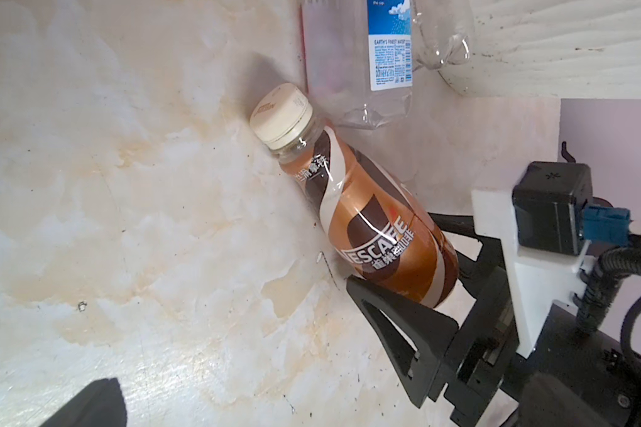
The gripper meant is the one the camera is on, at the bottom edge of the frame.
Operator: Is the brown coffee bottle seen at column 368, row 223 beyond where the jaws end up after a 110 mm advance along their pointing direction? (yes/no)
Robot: Yes
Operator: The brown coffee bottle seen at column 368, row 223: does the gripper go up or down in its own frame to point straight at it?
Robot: Down
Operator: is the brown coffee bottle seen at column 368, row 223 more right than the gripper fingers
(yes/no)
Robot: Yes
